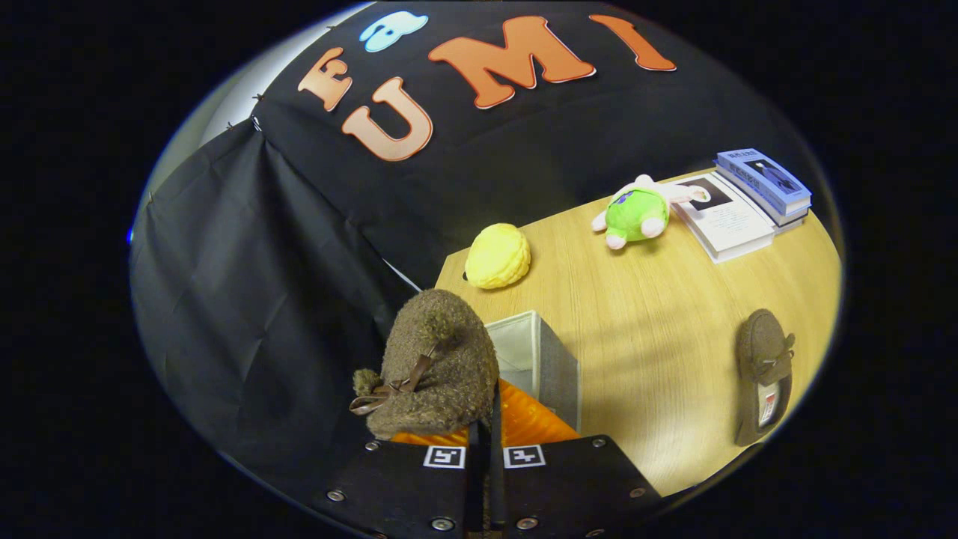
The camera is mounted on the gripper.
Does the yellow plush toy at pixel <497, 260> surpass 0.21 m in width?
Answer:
no
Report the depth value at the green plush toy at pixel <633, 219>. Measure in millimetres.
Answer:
364 mm
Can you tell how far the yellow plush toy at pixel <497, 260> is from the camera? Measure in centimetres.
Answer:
50.8 cm
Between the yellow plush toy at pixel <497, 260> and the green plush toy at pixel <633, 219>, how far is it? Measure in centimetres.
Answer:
28.6 cm
